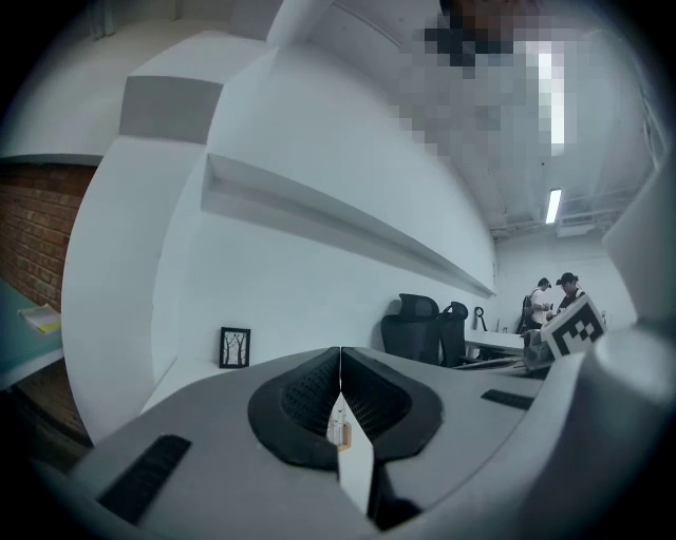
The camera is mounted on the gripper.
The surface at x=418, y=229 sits 945 millimetres from the camera.
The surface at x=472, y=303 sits 2088 millimetres from the camera.
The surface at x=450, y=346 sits 1107 millimetres from the camera.
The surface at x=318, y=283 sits 726 millimetres from the camera.
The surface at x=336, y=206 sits 680 millimetres from the camera.
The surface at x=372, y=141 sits 791 millimetres from the camera.
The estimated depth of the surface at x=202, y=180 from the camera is 409 millimetres.
